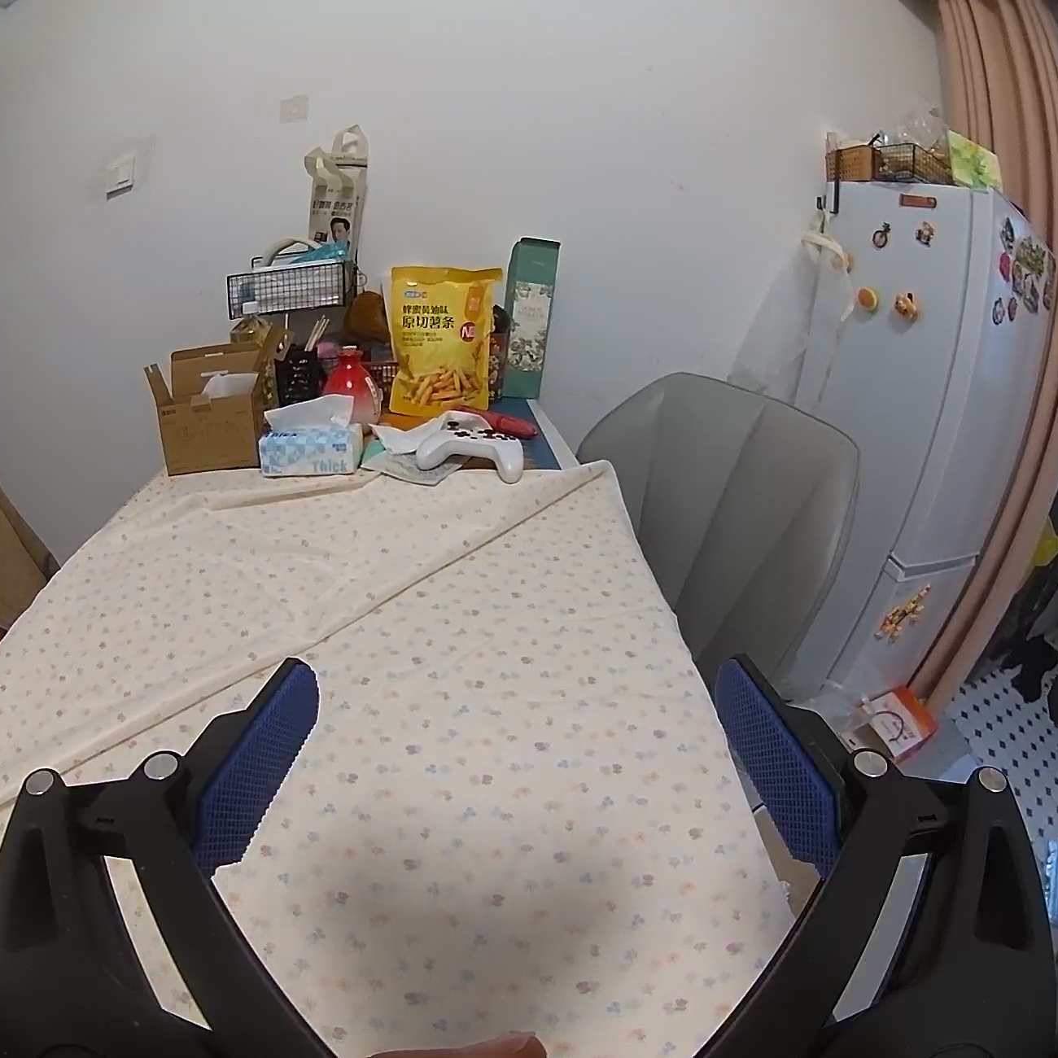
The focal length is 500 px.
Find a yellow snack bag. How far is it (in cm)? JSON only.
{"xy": [442, 343], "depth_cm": 86.7}
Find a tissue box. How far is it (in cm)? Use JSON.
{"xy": [312, 452], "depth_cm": 63.9}
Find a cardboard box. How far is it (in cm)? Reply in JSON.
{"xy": [210, 416], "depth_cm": 62.2}
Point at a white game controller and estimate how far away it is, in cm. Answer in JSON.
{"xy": [470, 448], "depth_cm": 70.4}
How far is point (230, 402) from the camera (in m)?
0.62
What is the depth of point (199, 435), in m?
0.63
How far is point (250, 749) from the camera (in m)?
0.08
